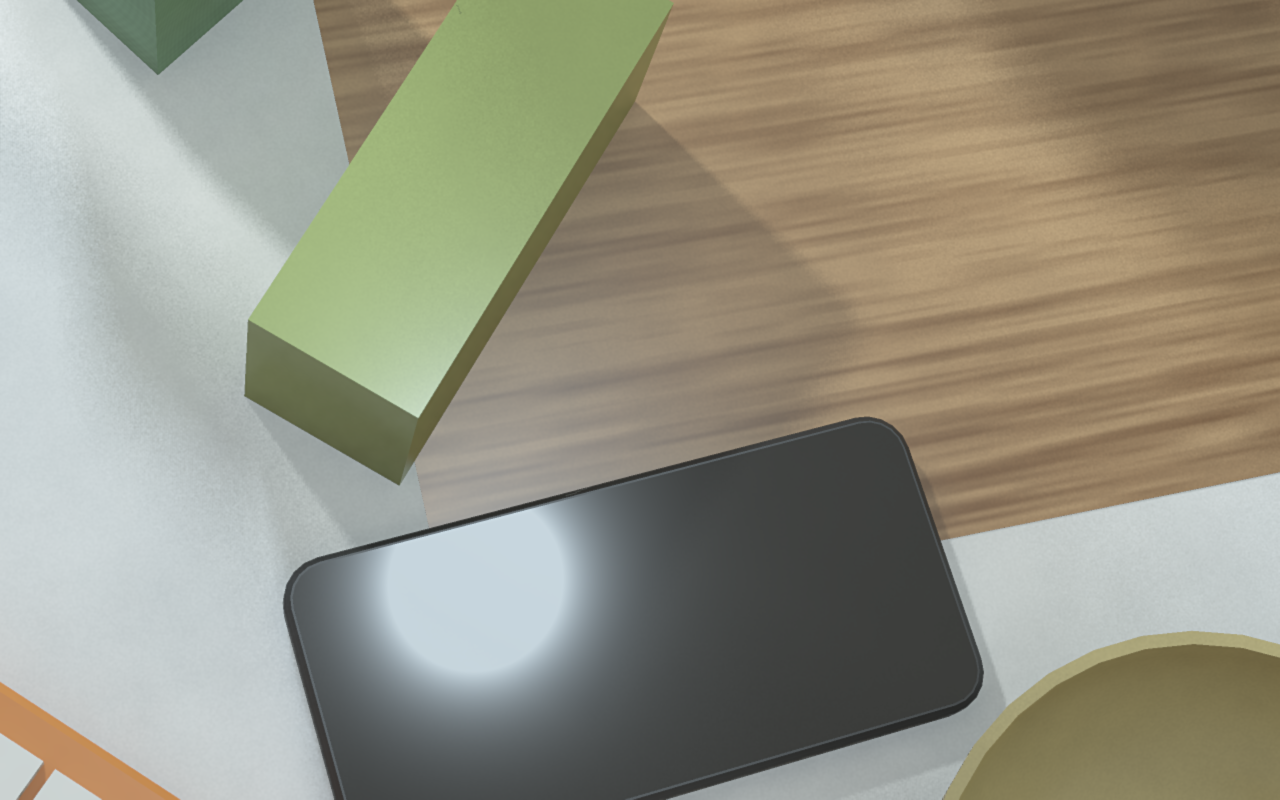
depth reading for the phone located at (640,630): 56.5cm
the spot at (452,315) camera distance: 53.1cm
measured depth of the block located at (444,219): 53.7cm
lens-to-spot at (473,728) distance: 55.2cm
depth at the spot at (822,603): 57.4cm
